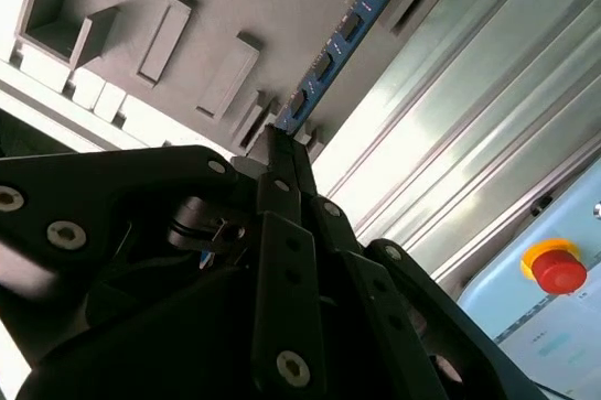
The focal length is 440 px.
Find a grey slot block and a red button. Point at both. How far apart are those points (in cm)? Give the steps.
Grey slot block: pixel (175, 14), depth ≈ 25.9 cm
Red button: pixel (560, 274), depth ≈ 28.1 cm
Difference across the image ≈ 29.3 cm
Depth difference = 28.1 - 25.9 = 2.2 cm
Distance = √(difference across the image² + depth difference²) = √(29.3² + 2.2²) = 29.4 cm
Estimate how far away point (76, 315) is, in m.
0.072
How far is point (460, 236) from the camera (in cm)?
33.5
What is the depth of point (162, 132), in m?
0.316
